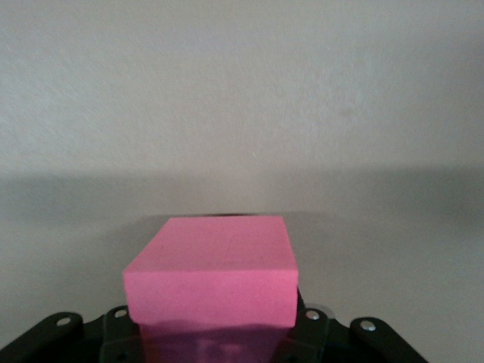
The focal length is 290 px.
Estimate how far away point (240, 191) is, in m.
0.186
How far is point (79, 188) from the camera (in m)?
0.181
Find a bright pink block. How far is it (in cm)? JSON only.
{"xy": [210, 272], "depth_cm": 9.8}
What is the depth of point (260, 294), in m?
0.100
